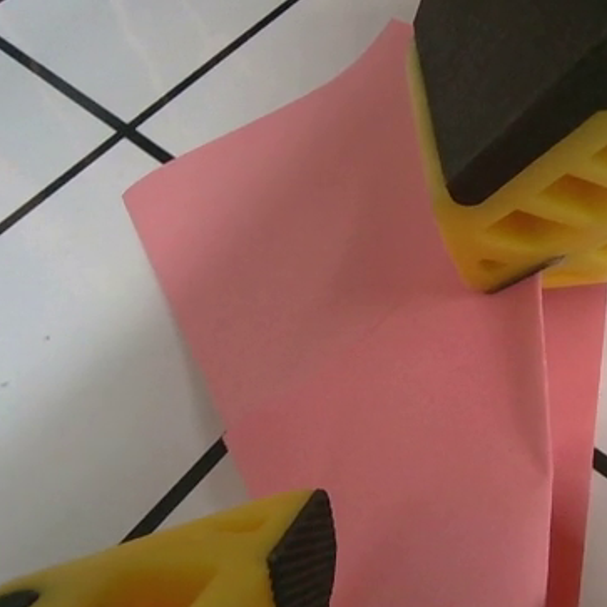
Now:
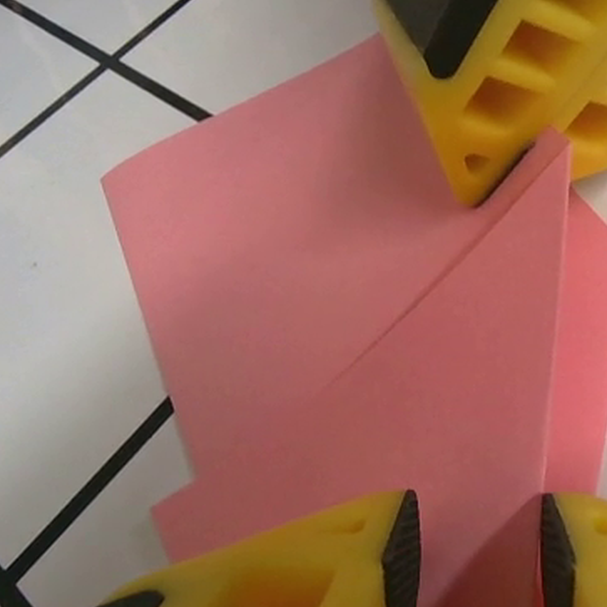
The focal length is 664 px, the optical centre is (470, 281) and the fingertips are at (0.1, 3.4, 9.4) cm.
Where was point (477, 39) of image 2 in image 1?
[509, 183]
